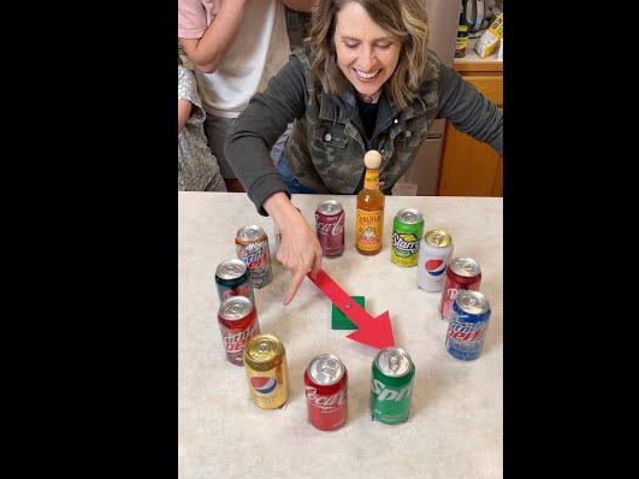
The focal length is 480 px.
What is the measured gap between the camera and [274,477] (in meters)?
0.76

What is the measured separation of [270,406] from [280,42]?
1396 mm

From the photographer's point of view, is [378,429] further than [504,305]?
No

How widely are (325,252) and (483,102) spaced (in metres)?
0.64

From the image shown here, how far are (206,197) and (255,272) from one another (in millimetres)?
359

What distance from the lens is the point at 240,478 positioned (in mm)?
766

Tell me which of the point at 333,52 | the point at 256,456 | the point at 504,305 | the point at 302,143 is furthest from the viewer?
the point at 302,143

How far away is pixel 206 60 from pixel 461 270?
119 centimetres

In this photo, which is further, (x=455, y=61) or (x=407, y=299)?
(x=455, y=61)

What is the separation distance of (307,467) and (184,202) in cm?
79

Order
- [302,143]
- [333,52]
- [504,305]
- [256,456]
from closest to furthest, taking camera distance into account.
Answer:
[256,456]
[504,305]
[333,52]
[302,143]

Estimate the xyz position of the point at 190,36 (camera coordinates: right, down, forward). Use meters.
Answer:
(-0.44, -0.69, 1.64)

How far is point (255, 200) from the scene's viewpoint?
3.71 ft

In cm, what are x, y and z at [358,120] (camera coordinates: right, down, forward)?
(11, -33, 130)

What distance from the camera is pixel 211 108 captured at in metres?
1.81

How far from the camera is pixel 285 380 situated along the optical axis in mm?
834

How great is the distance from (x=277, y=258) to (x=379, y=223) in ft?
0.82

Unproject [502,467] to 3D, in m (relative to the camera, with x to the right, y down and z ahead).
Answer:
(0.29, 0.37, 0.76)

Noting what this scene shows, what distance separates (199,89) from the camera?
1779 mm

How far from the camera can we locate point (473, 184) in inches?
93.1

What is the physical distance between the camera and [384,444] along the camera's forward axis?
0.80 meters

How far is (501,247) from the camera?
1158 mm
